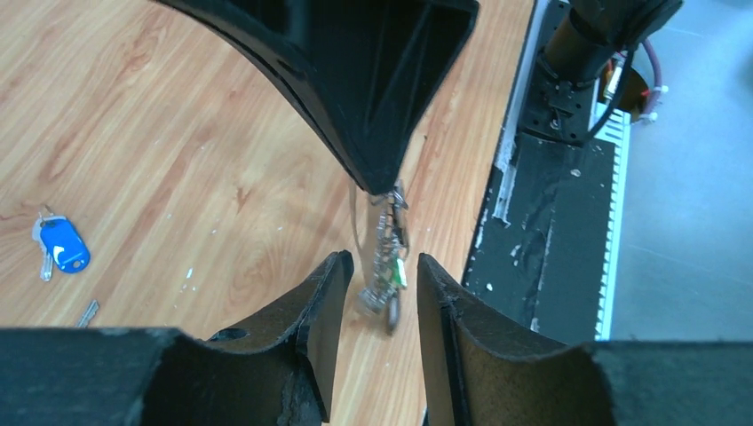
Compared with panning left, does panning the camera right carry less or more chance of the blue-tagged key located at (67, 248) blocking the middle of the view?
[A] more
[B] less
[B] less
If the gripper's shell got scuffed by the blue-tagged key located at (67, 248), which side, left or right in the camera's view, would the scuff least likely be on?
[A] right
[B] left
[A] right
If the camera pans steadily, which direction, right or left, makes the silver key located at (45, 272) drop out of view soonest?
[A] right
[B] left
[A] right
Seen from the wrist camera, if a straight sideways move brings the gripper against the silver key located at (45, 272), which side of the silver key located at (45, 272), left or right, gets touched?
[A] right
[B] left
[A] right
